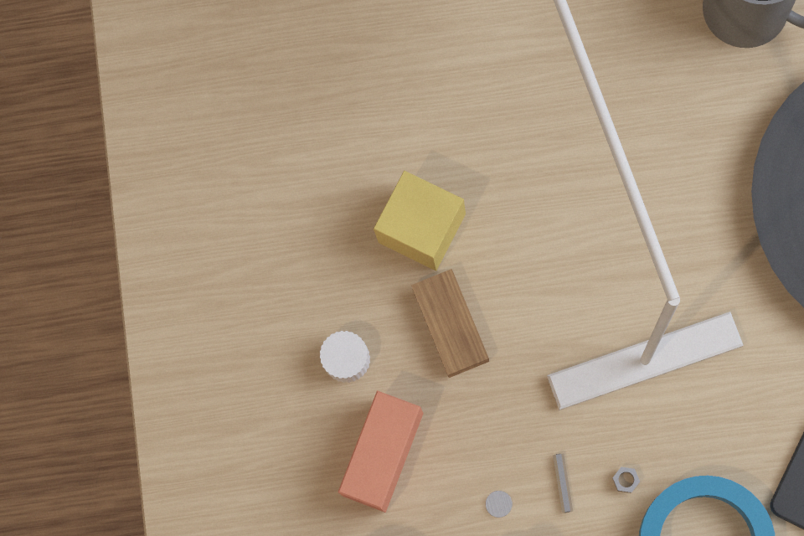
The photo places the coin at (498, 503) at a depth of 5 feet.
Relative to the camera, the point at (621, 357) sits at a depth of 5 feet.
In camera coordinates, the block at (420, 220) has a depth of 5 feet.
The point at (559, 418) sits 5 feet from the camera.
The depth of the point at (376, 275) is 5 feet.
